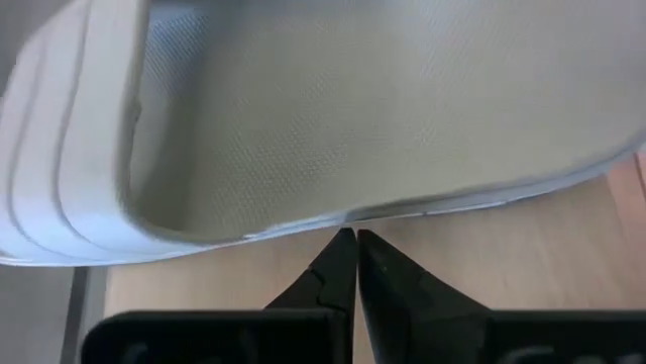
Comparing the spot at pixel column 318, row 267 and the spot at pixel column 289, row 335, the more distant object is the spot at pixel column 318, row 267.
Comparing the spot at pixel column 314, row 295 and the spot at pixel column 379, row 247, the more distant object is the spot at pixel column 379, row 247.
Comparing the spot at pixel column 411, row 280 and the spot at pixel column 362, row 247, the more distant object is the spot at pixel column 362, row 247.
From the lens, the spot at pixel column 380, row 242 is about 9.2 cm away.
The spot at pixel column 318, row 267 lies at a distance from the spot at pixel column 362, row 247 of about 2.0 cm.
The spot at pixel column 314, row 295 and the spot at pixel column 380, row 242 sit about 3.5 cm from each other.
